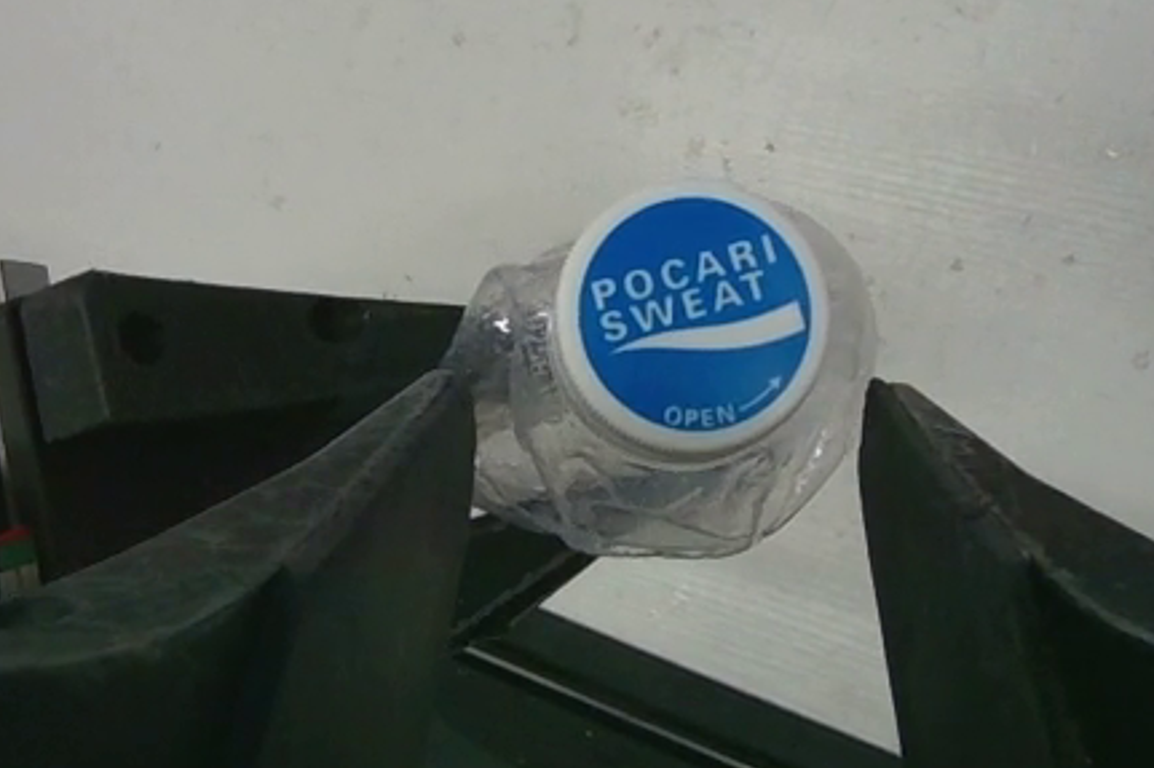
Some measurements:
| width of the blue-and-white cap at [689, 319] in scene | 1 inch |
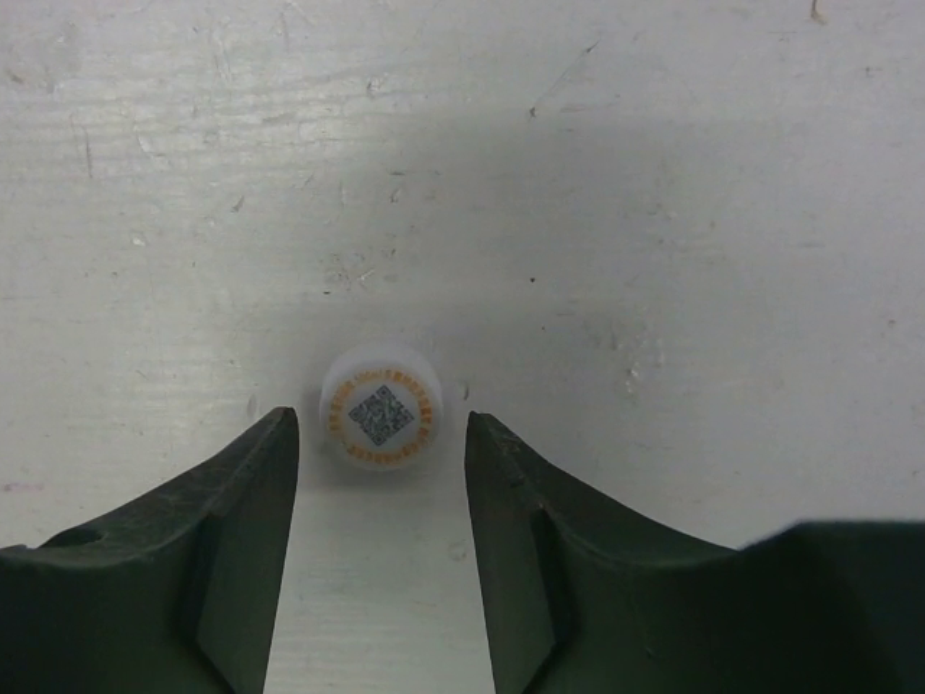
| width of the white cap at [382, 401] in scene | 1 inch |
